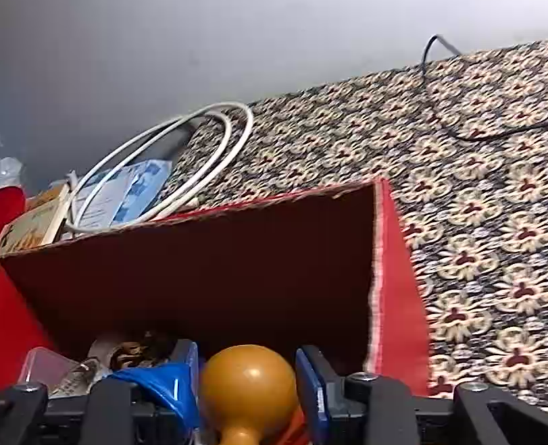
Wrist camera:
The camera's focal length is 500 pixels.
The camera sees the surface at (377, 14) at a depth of 53 centimeters.
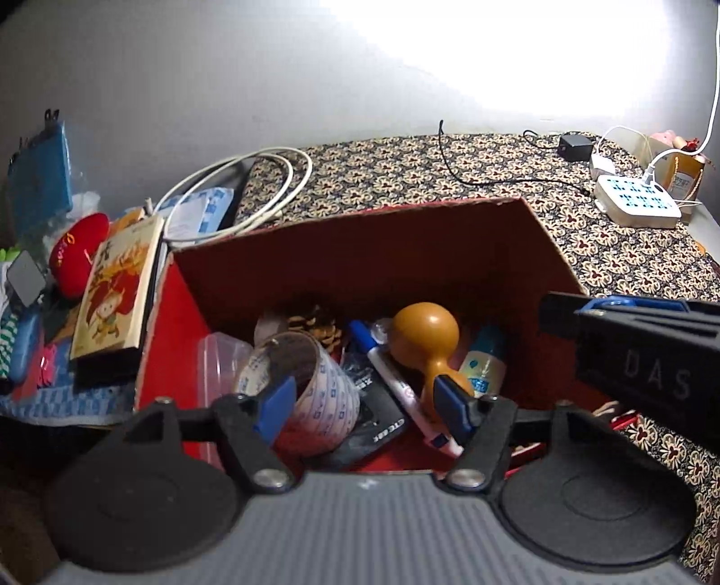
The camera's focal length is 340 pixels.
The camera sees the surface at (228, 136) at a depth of 52 centimeters.
